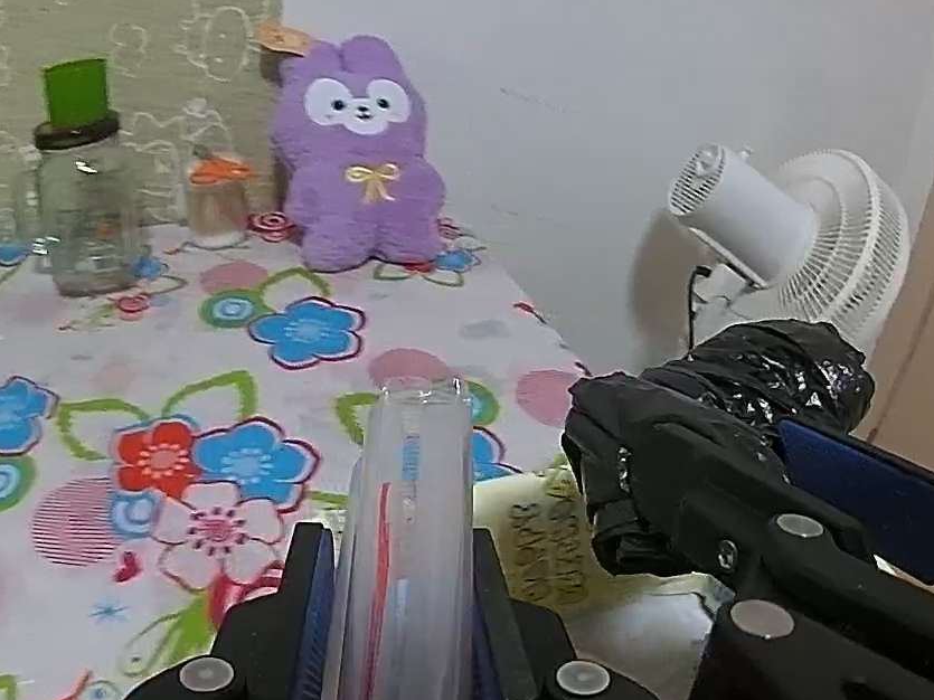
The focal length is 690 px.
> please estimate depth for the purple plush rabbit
approx. 54.6 cm
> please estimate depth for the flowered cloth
approx. 36.8 cm
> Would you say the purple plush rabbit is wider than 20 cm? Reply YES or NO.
NO
